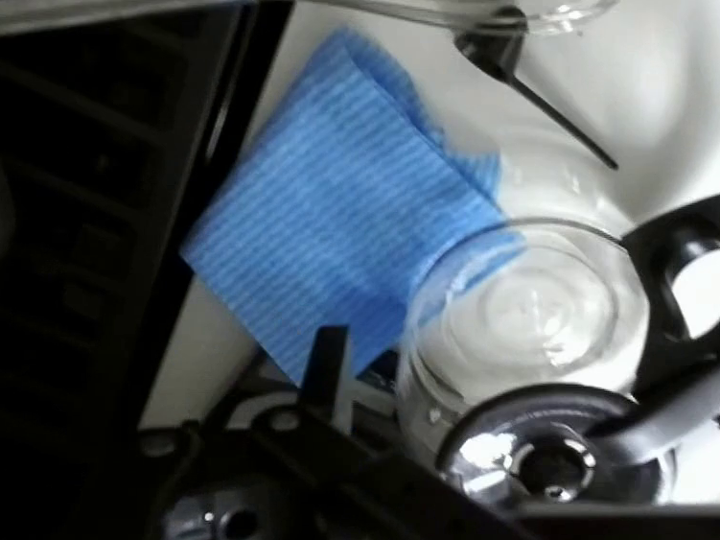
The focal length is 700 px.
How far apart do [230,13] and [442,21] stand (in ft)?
0.330

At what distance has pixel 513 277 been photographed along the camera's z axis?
39.9 cm

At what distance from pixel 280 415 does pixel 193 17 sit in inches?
10.88

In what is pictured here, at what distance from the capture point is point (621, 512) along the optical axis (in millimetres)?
94

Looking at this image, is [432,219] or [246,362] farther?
[246,362]

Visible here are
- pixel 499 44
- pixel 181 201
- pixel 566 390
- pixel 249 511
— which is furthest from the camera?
pixel 181 201

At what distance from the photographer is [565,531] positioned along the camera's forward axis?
0.296 ft

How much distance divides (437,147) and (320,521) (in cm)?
28.5

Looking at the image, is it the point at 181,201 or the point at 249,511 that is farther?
the point at 181,201

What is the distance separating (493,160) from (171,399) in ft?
0.898

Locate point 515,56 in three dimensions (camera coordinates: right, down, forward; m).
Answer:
(0.076, -0.104, 0.337)

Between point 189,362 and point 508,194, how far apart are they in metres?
0.235

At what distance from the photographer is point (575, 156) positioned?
36.9 centimetres

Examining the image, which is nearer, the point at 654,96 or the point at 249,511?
the point at 249,511

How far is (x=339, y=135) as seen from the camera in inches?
14.22

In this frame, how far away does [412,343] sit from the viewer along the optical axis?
42.4 cm

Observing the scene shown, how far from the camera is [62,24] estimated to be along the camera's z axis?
34.1 centimetres

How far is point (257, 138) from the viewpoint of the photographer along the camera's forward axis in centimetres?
37.3

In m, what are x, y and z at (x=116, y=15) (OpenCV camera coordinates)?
(-0.113, -0.119, 0.337)

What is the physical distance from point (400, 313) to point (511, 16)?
181 mm

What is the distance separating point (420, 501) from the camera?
0.290 ft

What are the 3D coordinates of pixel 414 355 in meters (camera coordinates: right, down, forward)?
(0.034, 0.052, 0.430)

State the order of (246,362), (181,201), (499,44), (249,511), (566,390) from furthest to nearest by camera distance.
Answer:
(246,362) > (181,201) > (499,44) > (566,390) > (249,511)
